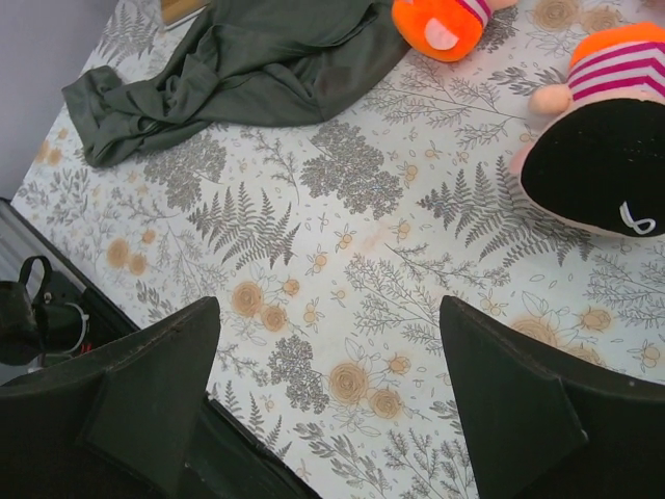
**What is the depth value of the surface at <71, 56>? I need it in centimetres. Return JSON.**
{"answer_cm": 64.5}

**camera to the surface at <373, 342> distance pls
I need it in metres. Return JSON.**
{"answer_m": 0.403}

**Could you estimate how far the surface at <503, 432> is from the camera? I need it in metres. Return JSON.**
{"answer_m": 0.095}

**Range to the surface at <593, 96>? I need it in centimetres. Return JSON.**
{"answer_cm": 30.2}

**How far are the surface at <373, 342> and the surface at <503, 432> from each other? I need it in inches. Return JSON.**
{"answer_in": 12.3}

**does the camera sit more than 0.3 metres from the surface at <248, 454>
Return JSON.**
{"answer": true}

